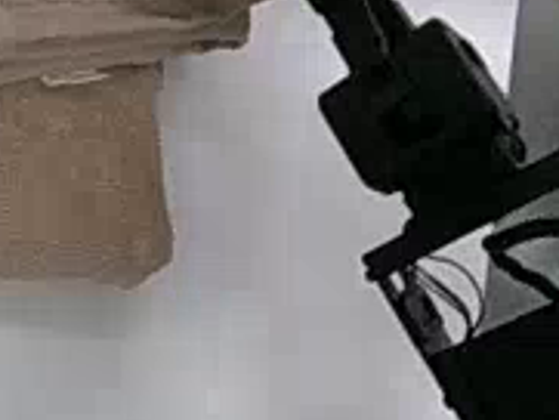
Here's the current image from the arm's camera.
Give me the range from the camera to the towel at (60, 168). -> About 26.0 centimeters.
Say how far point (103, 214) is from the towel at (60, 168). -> About 2.8 centimeters.
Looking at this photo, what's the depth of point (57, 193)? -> About 25.8 centimeters.
